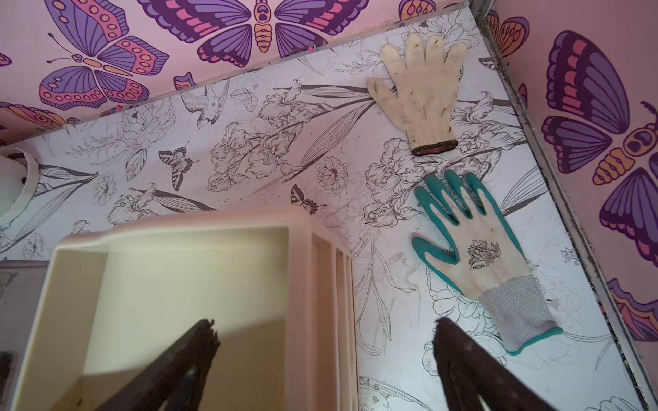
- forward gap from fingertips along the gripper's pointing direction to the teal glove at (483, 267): 173 millimetres
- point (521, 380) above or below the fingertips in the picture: below
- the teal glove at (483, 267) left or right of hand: right
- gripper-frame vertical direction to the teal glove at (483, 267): down
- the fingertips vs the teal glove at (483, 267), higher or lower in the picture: lower
